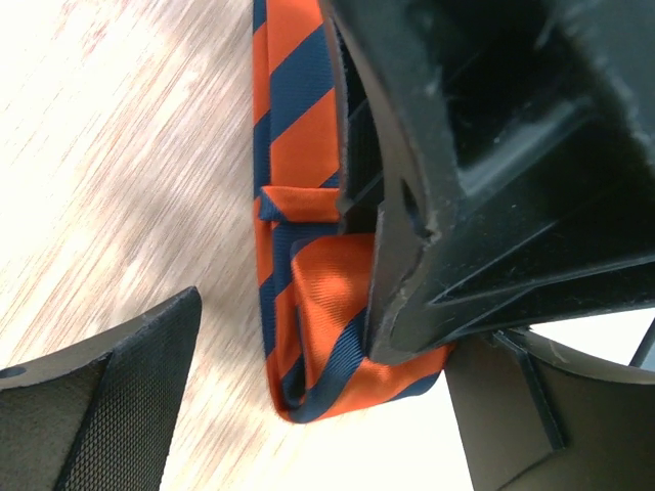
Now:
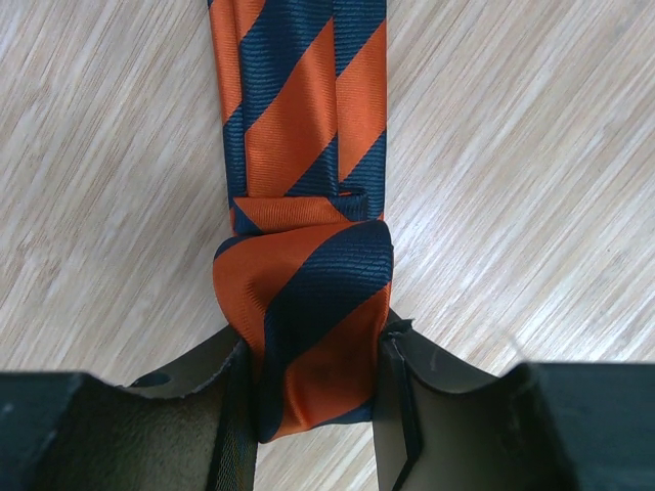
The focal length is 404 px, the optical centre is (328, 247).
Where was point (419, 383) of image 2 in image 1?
on the gripper
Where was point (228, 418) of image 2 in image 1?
on the gripper
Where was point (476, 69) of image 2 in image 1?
out of view
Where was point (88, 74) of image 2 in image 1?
out of view
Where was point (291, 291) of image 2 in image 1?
moved
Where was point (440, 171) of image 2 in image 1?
out of view
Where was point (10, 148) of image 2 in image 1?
out of view
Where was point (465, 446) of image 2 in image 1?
on the gripper
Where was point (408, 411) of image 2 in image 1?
on the gripper
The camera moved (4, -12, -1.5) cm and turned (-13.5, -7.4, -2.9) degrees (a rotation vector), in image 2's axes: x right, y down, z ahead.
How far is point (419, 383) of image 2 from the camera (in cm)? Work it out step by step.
Match in image 1: it moves with the camera, so can't triangulate
Estimated depth: about 6.5 cm
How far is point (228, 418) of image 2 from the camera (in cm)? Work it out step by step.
Match in image 1: it moves with the camera, so can't triangulate
Estimated depth: about 7.1 cm
